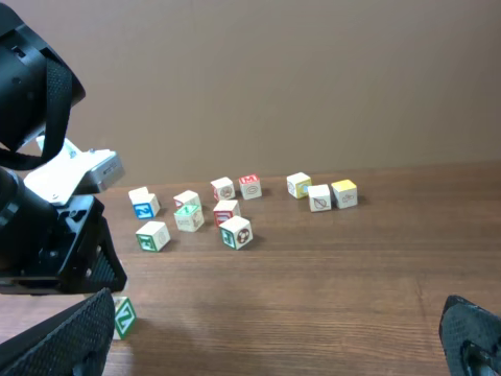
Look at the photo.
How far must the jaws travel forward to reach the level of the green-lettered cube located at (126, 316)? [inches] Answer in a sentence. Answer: Along the gripper's pointing direction, the green-lettered cube located at (126, 316) lies ahead of the fingertips by 7.1in.
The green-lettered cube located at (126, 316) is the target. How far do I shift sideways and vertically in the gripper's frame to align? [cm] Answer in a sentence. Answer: Aligning the claw with the green-lettered cube located at (126, 316) in the gripper's own frame takes 15.3cm to the left and 18.8cm down.
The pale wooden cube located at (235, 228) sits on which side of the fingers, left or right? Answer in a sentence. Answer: Measured against the claw, the pale wooden cube located at (235, 228) lies left.
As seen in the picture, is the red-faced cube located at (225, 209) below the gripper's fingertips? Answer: No.
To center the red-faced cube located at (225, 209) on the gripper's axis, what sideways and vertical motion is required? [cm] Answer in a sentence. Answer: Aligning the claw with the red-faced cube located at (225, 209) in the gripper's own frame takes 7.7cm to the left and 16.1cm down.
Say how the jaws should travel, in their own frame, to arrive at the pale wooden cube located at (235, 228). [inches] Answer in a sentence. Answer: In the end effector's own frame, reaching the pale wooden cube located at (235, 228) takes a move of 2.3in to the left, 6.3in down and 12.1in forward.
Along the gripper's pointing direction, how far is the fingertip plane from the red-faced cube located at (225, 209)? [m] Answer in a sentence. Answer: Depth-wise, along the approach, the red-faced cube located at (225, 209) lies in front of the fingers by 0.359m.
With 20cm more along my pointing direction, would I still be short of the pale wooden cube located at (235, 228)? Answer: yes
